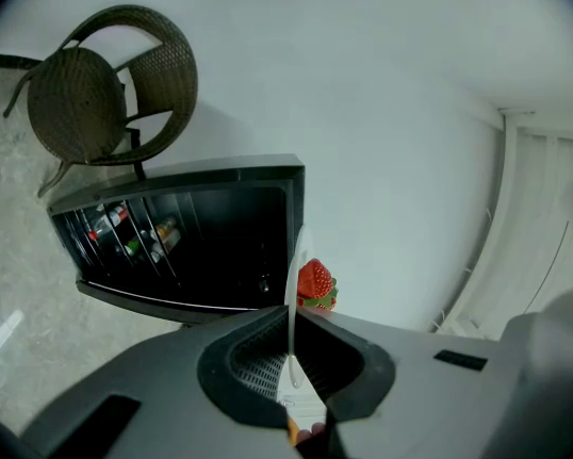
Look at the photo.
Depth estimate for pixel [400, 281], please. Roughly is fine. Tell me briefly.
Looks like 107 centimetres.
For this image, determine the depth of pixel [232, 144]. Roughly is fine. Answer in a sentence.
I'd say 75 centimetres.
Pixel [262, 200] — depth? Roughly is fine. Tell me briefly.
Around 58 centimetres.
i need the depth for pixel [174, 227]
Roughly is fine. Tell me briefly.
Roughly 62 centimetres from the viewpoint.
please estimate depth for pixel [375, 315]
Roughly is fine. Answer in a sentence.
The camera is 124 centimetres from pixel [375, 315].
